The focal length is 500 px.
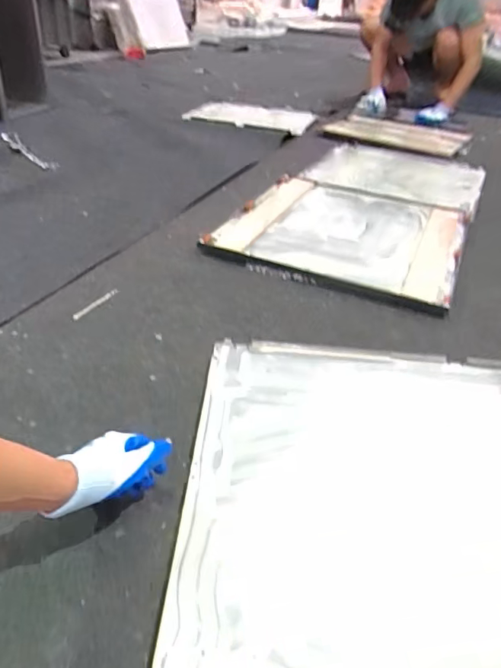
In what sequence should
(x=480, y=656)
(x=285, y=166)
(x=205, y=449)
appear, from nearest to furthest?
(x=480, y=656) → (x=205, y=449) → (x=285, y=166)

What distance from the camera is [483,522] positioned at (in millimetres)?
639

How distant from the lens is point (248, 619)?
50.1 centimetres

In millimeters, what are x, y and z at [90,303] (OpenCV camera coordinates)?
(-309, -59, 954)

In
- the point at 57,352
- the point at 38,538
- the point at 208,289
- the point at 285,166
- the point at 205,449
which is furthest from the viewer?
the point at 285,166

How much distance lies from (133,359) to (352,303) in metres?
0.450

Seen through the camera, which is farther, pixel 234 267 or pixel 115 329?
pixel 234 267

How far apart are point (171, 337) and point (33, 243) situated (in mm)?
487

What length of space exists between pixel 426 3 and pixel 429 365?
6.471 ft

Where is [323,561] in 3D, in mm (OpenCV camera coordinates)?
(83, 260, 566)

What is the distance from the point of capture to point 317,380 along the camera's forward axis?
0.807m

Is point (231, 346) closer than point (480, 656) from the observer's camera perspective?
No

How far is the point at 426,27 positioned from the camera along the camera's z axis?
2243 millimetres

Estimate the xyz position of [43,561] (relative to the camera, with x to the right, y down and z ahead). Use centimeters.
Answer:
(-22.4, 24.7, 53.6)

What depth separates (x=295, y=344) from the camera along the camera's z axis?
88.4cm

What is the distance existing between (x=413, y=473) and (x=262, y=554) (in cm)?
25.6

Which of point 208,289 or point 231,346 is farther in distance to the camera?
point 208,289

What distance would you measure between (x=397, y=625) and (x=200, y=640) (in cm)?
20.5

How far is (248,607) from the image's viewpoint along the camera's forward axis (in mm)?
511

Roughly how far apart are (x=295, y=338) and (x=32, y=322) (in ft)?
1.567

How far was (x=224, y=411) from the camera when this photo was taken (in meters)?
0.733

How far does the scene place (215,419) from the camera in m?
0.721

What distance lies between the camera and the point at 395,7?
2.134 meters
